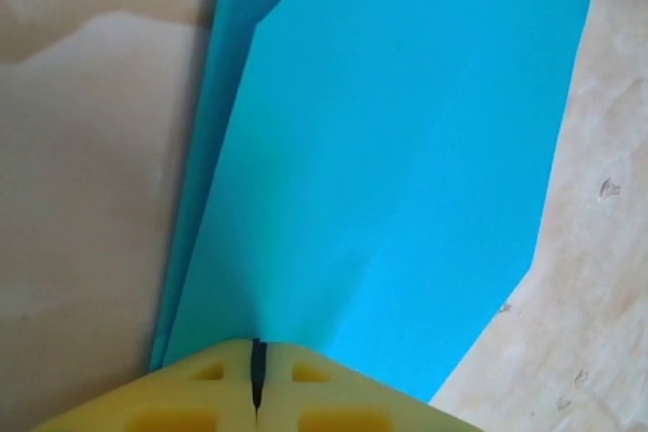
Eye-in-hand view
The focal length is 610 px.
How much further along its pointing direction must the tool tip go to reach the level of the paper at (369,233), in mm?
16mm.
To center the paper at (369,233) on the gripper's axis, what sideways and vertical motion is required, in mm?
Right: 19mm, then up: 16mm.
